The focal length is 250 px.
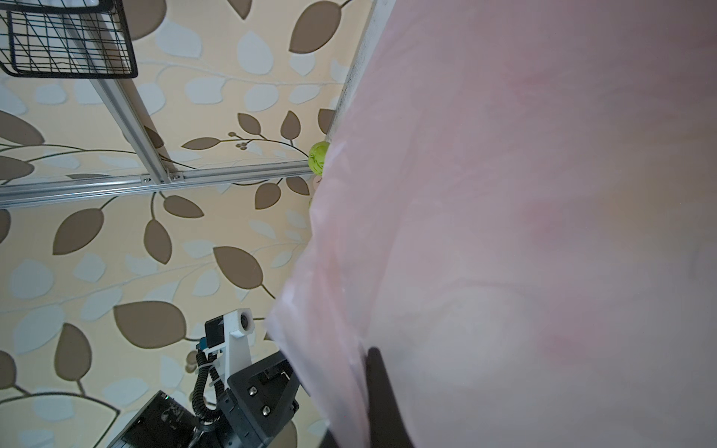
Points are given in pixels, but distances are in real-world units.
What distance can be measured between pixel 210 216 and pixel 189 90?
32.7cm

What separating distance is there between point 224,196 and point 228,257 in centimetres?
16.9

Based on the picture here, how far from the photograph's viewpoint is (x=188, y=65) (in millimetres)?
433

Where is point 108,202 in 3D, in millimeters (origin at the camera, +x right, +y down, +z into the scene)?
(-636, -38, 616)

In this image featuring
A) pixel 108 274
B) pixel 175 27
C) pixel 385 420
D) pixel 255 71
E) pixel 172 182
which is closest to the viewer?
pixel 385 420

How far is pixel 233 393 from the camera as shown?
23.7cm

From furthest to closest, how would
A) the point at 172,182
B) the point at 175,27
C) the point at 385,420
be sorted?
the point at 172,182 > the point at 175,27 > the point at 385,420

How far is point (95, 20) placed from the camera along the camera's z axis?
24.0 cm

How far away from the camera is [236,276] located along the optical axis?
66.7cm

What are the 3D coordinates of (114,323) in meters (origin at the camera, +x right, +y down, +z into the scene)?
(-0.552, 0.215, 0.548)

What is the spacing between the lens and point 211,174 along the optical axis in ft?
2.30

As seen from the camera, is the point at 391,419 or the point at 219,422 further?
the point at 219,422

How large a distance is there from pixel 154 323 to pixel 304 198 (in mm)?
474

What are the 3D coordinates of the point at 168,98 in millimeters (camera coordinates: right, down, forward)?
(-374, -213, 473)

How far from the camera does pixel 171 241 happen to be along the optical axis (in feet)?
2.10

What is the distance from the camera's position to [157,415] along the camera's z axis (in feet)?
0.86

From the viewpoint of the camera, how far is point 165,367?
0.56 meters

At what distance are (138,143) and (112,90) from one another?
0.425 ft

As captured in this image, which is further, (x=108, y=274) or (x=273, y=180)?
(x=273, y=180)

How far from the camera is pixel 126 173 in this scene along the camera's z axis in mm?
608

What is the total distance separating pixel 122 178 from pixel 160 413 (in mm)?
591

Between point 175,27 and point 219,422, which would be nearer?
point 219,422

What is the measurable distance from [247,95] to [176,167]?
29.2 cm
